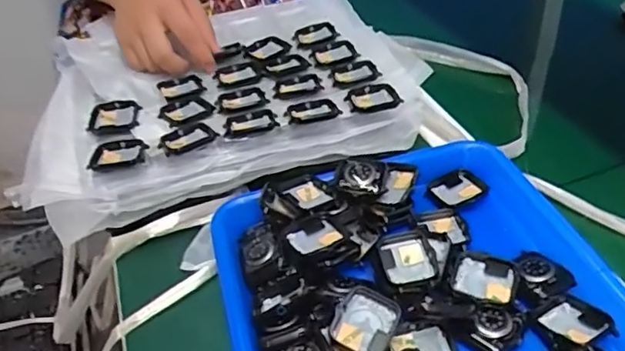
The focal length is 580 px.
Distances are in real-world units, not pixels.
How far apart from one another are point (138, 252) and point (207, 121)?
130 mm

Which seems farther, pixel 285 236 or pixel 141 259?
pixel 141 259

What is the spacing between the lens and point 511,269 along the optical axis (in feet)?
1.316

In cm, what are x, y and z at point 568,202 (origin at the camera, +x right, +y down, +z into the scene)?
(20.7, 2.1, 47.2)

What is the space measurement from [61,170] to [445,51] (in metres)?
0.432

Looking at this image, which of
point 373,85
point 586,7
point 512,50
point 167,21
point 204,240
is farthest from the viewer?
point 512,50

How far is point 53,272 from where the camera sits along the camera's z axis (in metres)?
1.180

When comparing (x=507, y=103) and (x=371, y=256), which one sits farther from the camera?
(x=507, y=103)

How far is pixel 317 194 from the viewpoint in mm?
472

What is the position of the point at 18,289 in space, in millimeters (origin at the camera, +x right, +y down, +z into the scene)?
(-579, 223, 1150)

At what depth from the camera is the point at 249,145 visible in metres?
0.513

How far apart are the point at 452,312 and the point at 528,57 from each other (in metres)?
0.814

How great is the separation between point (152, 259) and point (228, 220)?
3.21 inches

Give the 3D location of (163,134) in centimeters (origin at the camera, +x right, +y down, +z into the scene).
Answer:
(-13.3, -3.7, 52.4)

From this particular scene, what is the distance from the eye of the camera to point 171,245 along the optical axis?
503 millimetres

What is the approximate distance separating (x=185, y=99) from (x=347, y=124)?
0.162 meters

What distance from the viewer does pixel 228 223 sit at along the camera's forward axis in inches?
18.76

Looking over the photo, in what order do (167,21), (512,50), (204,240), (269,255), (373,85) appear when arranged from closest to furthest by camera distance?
(269,255) → (204,240) → (373,85) → (167,21) → (512,50)

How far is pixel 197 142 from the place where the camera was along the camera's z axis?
0.513 metres

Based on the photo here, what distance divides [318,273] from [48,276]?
93.0 centimetres

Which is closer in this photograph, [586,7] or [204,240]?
[204,240]

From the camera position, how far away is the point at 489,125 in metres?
0.639

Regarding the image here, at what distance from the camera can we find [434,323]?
0.381 metres
